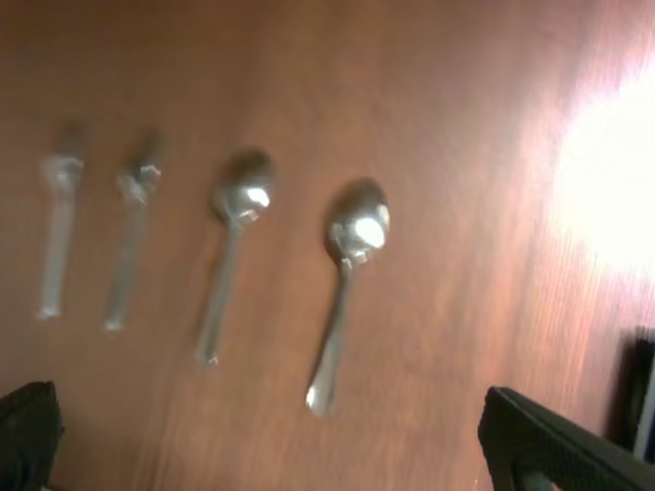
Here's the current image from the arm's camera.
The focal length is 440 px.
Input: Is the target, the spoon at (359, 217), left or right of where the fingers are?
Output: Right.
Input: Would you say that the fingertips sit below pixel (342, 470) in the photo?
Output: No.
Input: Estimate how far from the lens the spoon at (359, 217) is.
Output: 36.0 centimetres.
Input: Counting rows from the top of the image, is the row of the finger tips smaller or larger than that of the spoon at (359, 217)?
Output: Larger.
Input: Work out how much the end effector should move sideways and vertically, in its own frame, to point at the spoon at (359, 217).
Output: 7.4 centimetres right; 5.9 centimetres down.
